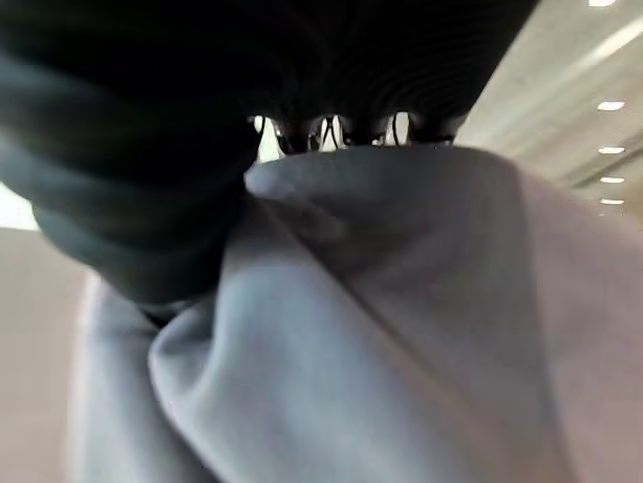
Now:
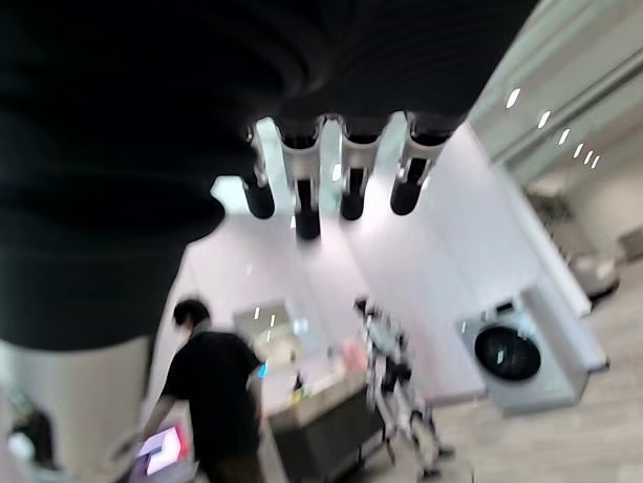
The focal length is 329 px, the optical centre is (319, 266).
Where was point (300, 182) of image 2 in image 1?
moved
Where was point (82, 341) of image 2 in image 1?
on the gripper
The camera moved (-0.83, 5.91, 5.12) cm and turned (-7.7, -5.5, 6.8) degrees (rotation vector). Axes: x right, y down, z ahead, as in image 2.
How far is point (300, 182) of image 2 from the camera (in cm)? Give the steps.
Match in image 1: it moved, so can't triangulate
Depth: about 15.8 cm
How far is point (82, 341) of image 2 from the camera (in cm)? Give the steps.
Match in image 1: it moves with the camera, so can't triangulate
Depth: about 8.4 cm
